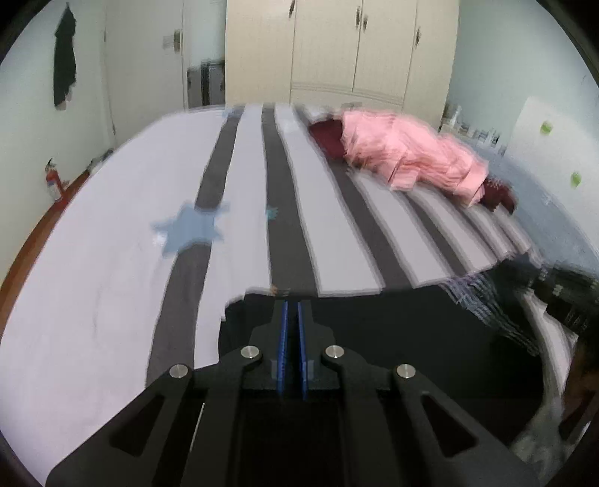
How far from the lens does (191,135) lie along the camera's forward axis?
463 millimetres

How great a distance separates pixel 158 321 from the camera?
0.152 meters

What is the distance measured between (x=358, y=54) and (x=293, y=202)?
138.6 cm

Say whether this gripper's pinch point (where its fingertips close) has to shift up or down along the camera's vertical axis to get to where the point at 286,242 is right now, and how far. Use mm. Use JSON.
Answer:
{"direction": "up", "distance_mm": 36}

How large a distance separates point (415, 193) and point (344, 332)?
29.3 centimetres

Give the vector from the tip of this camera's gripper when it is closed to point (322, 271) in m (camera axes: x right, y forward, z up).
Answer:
(0.025, 0.074, 0.010)

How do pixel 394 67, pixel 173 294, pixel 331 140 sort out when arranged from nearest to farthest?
pixel 173 294 < pixel 331 140 < pixel 394 67

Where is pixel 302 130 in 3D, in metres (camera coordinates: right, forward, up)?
(0.020, 0.499, 0.268)

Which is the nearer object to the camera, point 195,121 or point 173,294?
point 173,294

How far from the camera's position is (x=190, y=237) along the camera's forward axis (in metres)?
0.223

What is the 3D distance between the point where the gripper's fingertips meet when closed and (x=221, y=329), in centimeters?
6.3

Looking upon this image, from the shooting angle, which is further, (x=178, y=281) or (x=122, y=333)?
(x=178, y=281)

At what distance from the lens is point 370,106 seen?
4.169ft

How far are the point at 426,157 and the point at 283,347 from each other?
430 mm

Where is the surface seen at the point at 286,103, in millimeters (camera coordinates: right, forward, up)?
(-44, 1215, 855)

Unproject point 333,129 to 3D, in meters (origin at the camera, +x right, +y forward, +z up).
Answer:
(0.087, 0.459, 0.252)

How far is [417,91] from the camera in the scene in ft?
3.879

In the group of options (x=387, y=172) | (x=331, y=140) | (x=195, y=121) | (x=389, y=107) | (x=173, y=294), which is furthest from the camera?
(x=389, y=107)

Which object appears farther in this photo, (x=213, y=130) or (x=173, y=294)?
(x=213, y=130)

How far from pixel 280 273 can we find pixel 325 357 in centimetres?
13.0

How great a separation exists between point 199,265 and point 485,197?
0.482 metres

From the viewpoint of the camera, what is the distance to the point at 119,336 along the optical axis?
13.5 centimetres

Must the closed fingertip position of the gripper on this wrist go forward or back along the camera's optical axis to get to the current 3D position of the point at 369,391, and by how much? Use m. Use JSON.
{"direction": "back", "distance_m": 0.076}

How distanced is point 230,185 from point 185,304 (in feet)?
0.607

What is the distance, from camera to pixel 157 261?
0.644 feet

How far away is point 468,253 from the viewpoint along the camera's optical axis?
24.1 cm

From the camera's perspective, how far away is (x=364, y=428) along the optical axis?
4.2 cm
